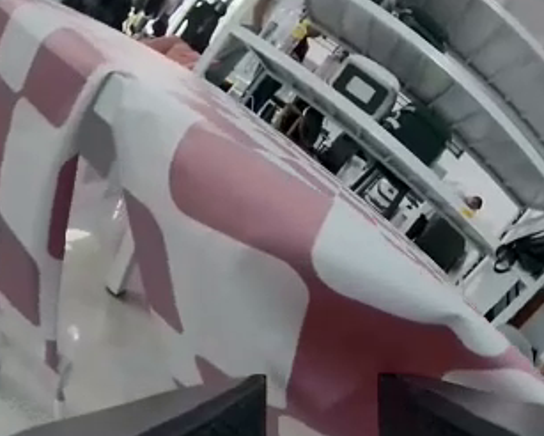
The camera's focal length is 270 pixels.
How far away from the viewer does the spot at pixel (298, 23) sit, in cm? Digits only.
114.2
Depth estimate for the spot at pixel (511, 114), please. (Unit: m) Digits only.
1.290
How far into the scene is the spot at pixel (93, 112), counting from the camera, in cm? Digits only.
13.5
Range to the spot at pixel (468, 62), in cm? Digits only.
130.4
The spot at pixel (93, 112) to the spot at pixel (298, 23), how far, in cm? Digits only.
134.6
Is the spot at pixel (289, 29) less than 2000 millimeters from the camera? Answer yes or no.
yes
